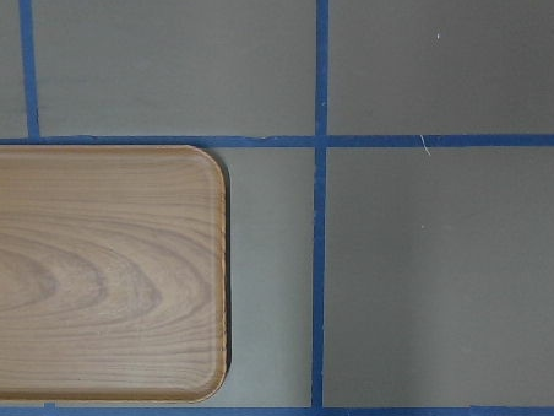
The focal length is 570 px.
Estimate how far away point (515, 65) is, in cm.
47.0
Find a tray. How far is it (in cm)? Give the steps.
Position in the image: (43, 273)
Edge pixels: (44, 146), (44, 399)
Apparent span = 399 - 146 = 253 px
Real span: about 22.3 cm
Distance = focal length * real span / apparent span = 570 * 22.3 / 253 = 50.2 cm
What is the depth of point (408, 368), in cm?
50.8
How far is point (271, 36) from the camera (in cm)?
46.7
